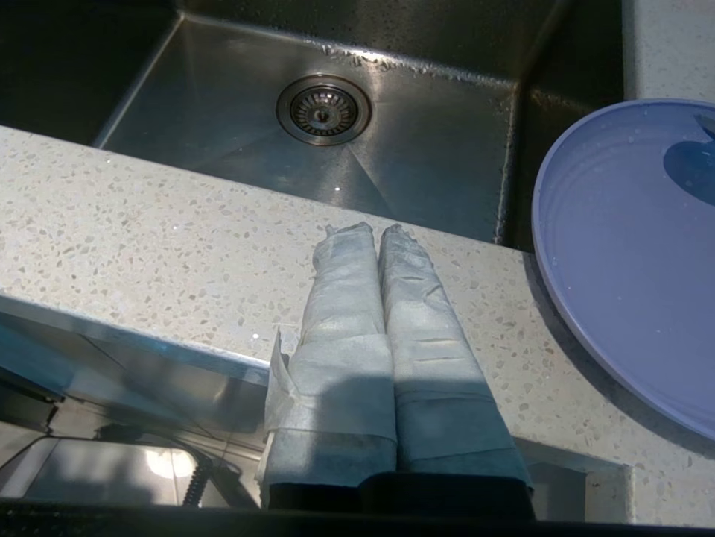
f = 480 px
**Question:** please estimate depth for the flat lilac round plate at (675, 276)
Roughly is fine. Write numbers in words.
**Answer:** Ten inches.

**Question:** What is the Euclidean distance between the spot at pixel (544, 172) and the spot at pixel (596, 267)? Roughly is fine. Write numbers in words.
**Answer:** Two inches.

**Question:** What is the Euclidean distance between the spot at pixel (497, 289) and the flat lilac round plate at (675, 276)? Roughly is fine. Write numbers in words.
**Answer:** Four inches.

